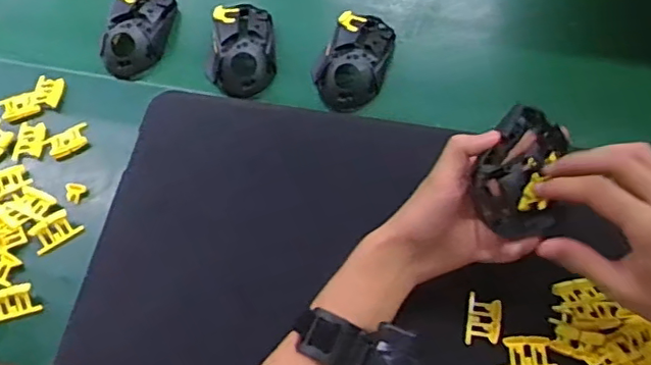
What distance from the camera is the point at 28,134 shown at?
597 millimetres

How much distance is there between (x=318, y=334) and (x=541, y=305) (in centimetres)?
19.9

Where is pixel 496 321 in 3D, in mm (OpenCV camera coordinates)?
(141, 115, 489)

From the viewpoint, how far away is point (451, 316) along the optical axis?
49.6cm

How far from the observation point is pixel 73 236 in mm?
555

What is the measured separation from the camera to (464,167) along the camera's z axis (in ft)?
1.437

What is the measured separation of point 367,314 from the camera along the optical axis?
449 millimetres

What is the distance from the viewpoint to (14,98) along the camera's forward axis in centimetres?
61.2

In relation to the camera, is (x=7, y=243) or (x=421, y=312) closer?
(x=421, y=312)

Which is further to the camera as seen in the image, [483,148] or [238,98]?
[238,98]

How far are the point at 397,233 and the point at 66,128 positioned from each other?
1.199 ft

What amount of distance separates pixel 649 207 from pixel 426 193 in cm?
14.9

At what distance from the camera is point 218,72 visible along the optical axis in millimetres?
621

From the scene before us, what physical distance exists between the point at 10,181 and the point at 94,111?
105 millimetres

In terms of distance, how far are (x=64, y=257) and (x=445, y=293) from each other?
34.7cm

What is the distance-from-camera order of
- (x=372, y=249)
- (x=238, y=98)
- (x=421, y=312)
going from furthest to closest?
(x=238, y=98), (x=421, y=312), (x=372, y=249)

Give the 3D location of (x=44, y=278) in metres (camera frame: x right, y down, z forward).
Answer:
(-0.256, 0.088, 0.540)

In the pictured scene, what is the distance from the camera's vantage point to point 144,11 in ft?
2.107

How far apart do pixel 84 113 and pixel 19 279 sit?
0.578ft

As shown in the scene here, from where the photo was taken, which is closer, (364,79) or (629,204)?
(629,204)

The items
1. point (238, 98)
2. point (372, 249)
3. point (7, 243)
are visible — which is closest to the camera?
point (372, 249)

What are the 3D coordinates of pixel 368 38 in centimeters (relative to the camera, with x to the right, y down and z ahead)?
(4.5, -14.9, 61.1)

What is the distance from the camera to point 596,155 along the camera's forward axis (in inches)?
16.52
